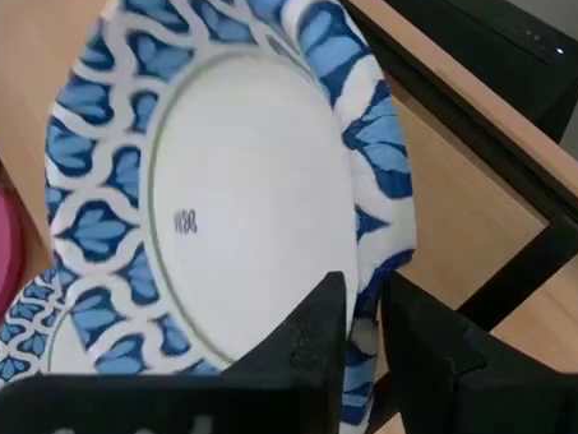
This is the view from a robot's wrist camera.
[request] What's the straight distance from the spot at (421, 294) over to the spot at (480, 32)?
A. 0.47 m
B. 0.71 m
C. 1.06 m
[reply] B. 0.71 m
[request] camera to the spot at (421, 294) longer than camera to the spot at (29, 116)?
A. Yes
B. No
[reply] B. No
[request] Tell me how far it is between the spot at (357, 81) and the spot at (396, 252).
A. 0.04 m
B. 0.03 m
[reply] A. 0.04 m
